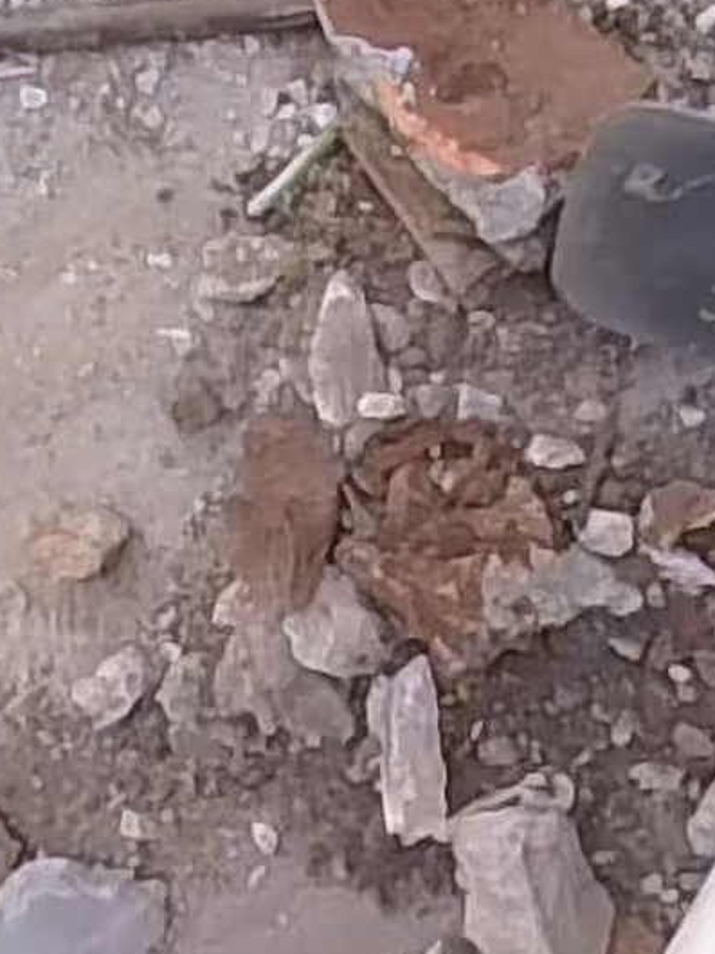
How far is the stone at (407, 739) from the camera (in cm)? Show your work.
Endpoints: (397, 669), (418, 844)
Physical size: about 9.7 cm
Apparent size = sqrt((418 - 397)^2 + (844 - 669)^2) = 176 px
Focal length: about 1390 px
Distance from the camera = focal length * physical size / apparent size = 1390 * 9.7 / 176 = 76.6 cm
